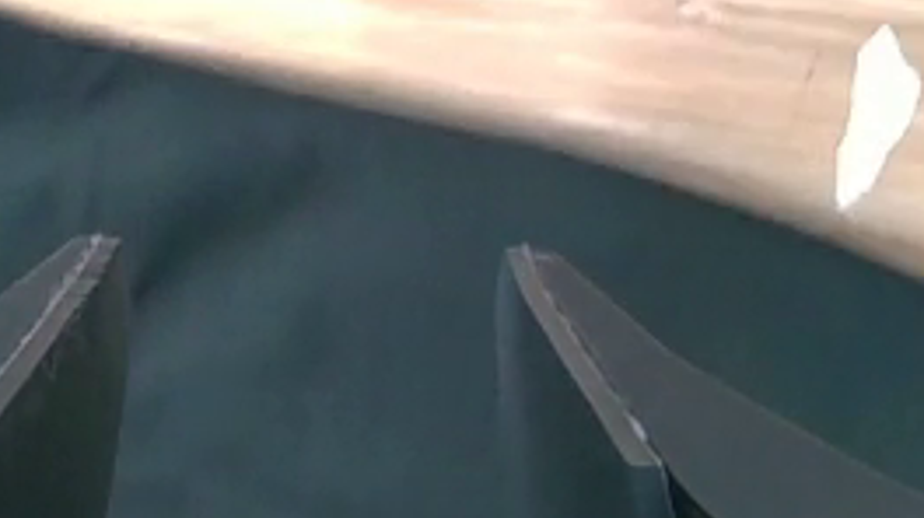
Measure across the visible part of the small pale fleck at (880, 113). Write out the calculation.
Physical size ≈ 2.7 cm
Endpoints: (863, 199), (895, 41)
Apparent size = √((895 − 863)² + (199 − 41)²) = 161 px
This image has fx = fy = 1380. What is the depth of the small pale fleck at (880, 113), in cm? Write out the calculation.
Depth = focal length × physical size / apparent size = 1380 × 2.7 / 161 = 23.1 cm
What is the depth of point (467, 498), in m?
0.259
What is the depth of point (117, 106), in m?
0.298
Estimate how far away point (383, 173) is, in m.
0.266
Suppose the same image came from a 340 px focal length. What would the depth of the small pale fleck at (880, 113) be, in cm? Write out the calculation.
Depth = focal length × physical size / apparent size = 340 × 2.7 / 161 = 5.7 cm
